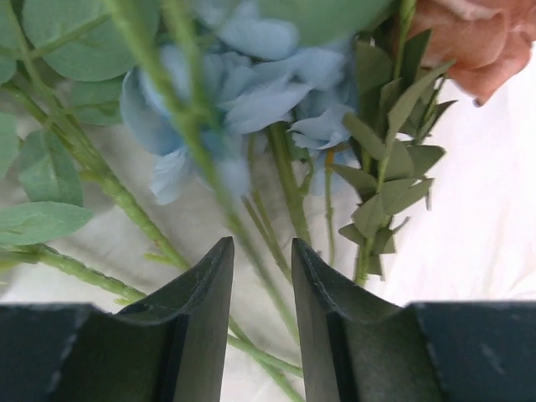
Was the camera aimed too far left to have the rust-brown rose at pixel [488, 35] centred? yes
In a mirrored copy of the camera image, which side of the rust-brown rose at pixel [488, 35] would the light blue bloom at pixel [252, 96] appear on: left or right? right
